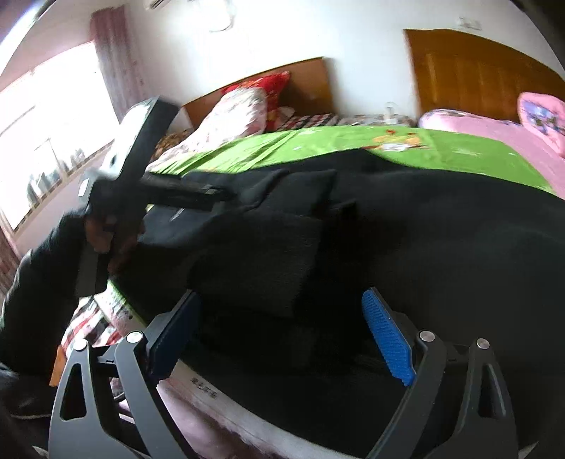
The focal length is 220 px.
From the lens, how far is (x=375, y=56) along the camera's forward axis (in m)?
1.000

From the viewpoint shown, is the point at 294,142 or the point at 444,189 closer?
the point at 444,189

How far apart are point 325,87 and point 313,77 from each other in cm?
11.7

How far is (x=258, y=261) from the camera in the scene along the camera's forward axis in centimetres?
14.1

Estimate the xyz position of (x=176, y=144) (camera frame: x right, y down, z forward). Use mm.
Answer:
(-1016, -845, 1767)

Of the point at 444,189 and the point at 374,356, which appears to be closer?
the point at 374,356

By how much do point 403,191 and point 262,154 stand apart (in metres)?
0.317

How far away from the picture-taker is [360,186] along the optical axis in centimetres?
21.6

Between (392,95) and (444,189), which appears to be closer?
(444,189)

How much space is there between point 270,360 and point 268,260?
0.206ft

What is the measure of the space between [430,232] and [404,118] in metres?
1.348

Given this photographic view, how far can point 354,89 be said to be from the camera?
123.7 centimetres

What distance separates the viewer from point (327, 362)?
10.6 cm

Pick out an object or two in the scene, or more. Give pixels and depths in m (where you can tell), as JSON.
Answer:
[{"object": "bright window", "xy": [46, 141]}, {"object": "pants", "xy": [406, 247], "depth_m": 0.149}]

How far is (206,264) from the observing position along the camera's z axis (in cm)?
14.9

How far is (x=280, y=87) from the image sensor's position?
51.53 inches

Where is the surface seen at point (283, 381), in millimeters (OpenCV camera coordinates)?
(-1, 83, 103)

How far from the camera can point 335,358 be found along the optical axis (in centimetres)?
10.6
